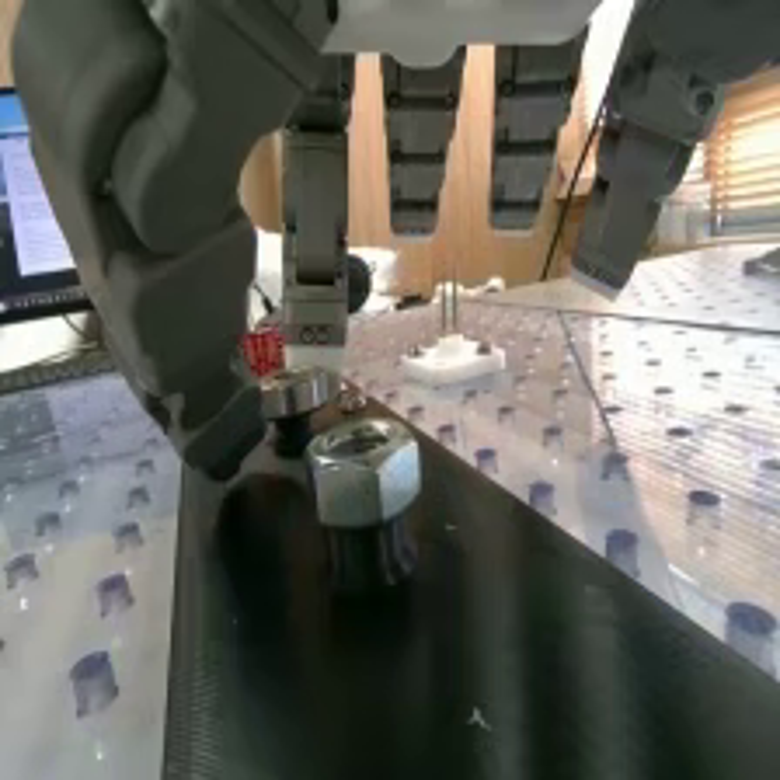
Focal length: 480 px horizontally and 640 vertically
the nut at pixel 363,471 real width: 1.8cm
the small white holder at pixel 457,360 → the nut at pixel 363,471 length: 14.6cm
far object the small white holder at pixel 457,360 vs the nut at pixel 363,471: the small white holder
